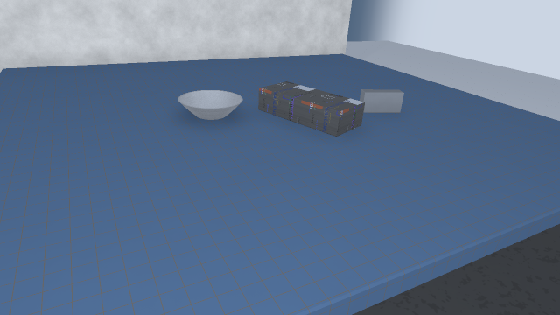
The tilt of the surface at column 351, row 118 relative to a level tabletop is 90°.
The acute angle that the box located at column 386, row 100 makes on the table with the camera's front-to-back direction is 80°.
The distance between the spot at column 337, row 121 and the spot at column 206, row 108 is 21.4 cm.
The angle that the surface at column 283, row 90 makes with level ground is 2°.
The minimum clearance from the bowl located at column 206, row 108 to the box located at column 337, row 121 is 3.6 cm.
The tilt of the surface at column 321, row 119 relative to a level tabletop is 90°.
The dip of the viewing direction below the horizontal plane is 26°.
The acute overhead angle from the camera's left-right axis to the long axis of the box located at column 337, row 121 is 41°.
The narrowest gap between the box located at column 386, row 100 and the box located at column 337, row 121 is 6.4 cm.
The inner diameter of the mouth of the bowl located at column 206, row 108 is 10.6 cm.
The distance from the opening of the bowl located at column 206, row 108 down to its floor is 2.7 cm.
